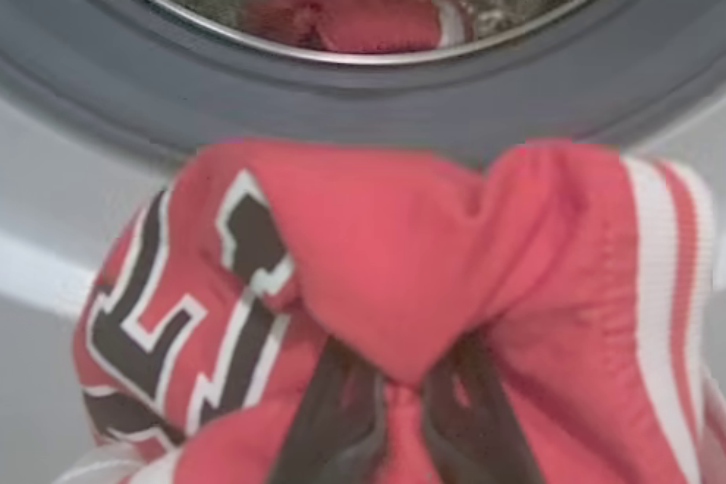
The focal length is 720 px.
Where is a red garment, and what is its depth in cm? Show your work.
Location: (351, 12)
Edges: (244, 13), (464, 16)
Size in pixels = sqrt((464 - 244)^2 + (16 - 13)^2) = 220 px
Real size ≈ 10.8 cm
Distance from the camera = focal length * real size / size in pixels = 720 * 10.8 / 220 = 35.3 cm
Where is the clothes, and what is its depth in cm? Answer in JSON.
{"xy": [402, 250], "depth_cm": 9.2}
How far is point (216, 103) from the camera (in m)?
0.269
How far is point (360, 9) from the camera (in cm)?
36.1
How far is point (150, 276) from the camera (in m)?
0.118
